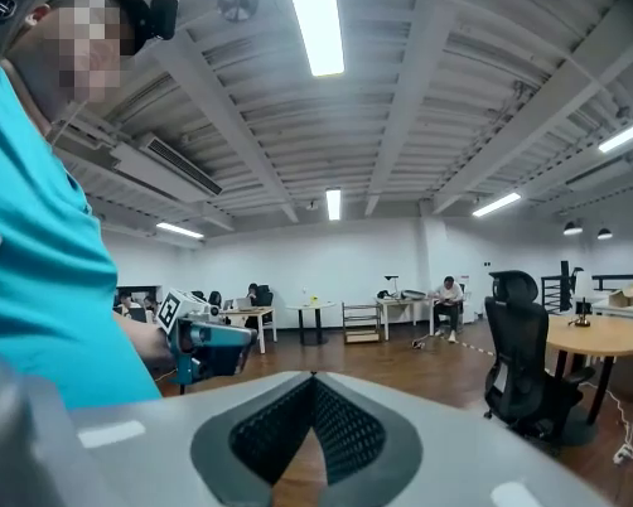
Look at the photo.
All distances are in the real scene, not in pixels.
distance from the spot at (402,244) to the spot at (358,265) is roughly 114 centimetres
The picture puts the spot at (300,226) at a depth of 449 centimetres.
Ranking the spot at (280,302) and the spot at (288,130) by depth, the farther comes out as the spot at (280,302).
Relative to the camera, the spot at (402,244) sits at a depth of 418 centimetres.
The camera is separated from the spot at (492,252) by 380 centimetres.
